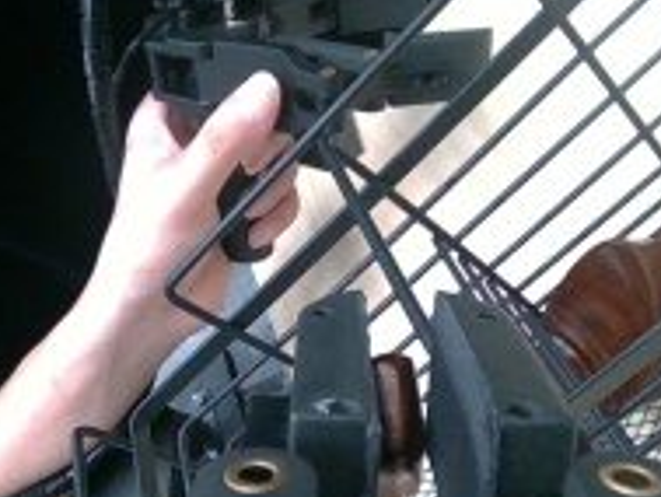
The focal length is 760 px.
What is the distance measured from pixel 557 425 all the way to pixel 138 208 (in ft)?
0.825

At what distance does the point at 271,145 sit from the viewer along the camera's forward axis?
0.296m

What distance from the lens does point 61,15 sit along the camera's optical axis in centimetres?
94.8

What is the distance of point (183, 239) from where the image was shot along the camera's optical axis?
0.979 ft

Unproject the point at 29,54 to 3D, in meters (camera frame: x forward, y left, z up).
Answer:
(0.974, 0.382, 0.245)

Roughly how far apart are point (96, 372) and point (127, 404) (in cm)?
3.0

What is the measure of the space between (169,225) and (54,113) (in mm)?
831

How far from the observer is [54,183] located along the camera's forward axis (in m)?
1.125

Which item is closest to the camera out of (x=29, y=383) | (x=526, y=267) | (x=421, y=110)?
(x=526, y=267)

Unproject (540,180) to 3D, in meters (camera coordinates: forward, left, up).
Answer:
(0.321, -0.087, 0.028)

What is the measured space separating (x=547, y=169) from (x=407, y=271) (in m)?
0.077

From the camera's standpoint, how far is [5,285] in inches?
47.33

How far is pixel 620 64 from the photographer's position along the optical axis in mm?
319

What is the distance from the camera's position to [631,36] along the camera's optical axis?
0.322 metres

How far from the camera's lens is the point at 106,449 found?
0.358 meters

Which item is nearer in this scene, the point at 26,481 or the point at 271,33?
the point at 271,33

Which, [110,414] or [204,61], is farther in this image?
[110,414]
